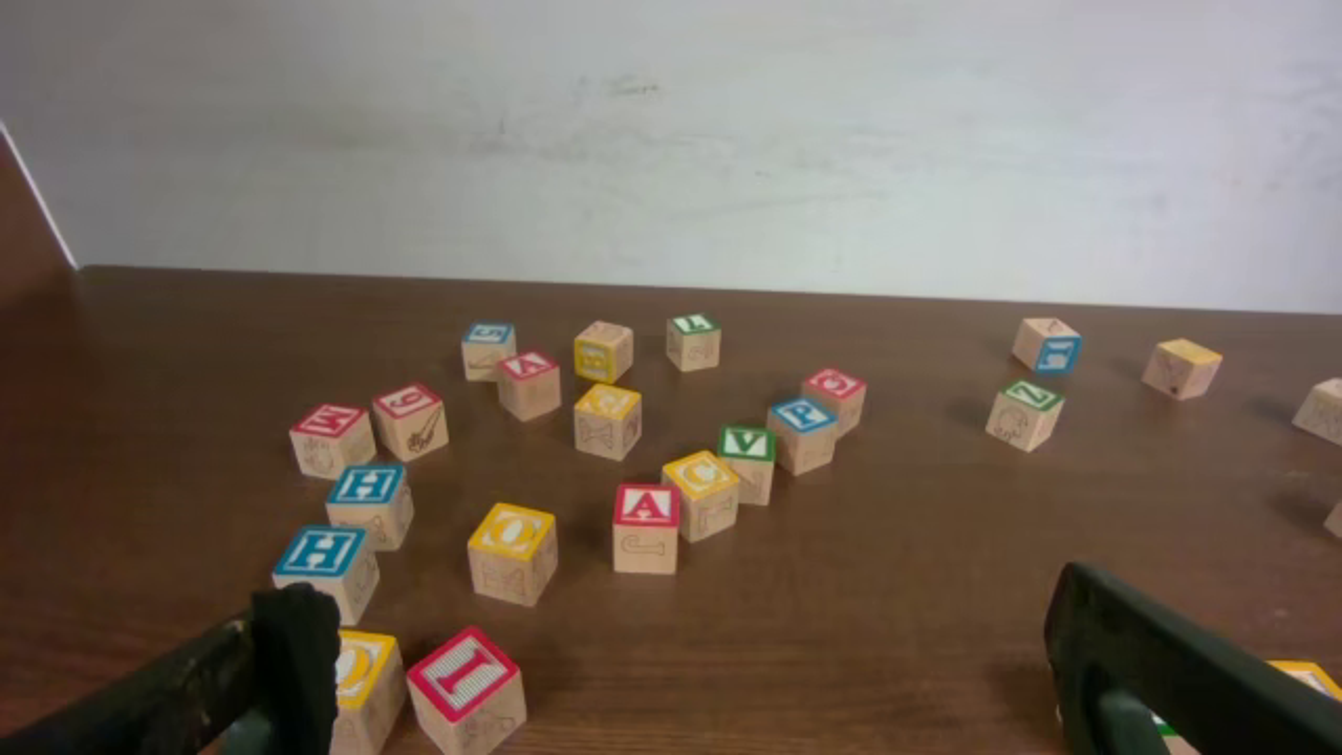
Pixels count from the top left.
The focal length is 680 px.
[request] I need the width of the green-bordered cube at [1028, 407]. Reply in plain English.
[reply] Maybe 0.038 m.
